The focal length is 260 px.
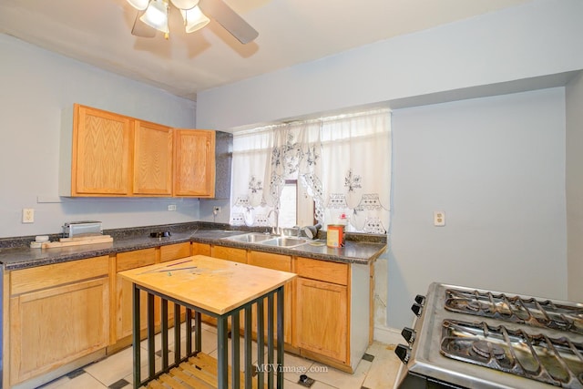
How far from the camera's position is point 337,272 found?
6.53 feet

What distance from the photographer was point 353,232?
253 centimetres

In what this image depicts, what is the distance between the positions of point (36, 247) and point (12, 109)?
3.85 feet

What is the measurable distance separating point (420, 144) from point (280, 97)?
1.45m

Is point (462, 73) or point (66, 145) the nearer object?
point (462, 73)

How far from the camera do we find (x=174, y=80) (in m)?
3.01

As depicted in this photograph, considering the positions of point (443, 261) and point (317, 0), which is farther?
point (443, 261)

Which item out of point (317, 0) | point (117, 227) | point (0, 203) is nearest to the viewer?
point (317, 0)

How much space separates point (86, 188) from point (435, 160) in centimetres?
309

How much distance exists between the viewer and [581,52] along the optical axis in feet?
5.24

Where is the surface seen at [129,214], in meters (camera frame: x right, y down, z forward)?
(-1.83, 0.23, 2.95)

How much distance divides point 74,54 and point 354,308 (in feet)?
11.1

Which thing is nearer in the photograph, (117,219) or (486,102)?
(486,102)

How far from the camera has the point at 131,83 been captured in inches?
117

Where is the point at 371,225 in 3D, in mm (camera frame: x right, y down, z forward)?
(745, 289, 2426)

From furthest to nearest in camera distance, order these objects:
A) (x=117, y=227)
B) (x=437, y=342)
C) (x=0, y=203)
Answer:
(x=117, y=227)
(x=0, y=203)
(x=437, y=342)

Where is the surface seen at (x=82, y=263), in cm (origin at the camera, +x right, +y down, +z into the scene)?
(-163, 54, 202)

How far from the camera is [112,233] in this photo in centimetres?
275

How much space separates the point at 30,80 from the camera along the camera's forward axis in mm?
2268

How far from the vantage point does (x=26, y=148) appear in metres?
2.25

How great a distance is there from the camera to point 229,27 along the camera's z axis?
4.95 ft

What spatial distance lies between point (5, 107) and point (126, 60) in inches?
40.8

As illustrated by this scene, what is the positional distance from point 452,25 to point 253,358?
307cm
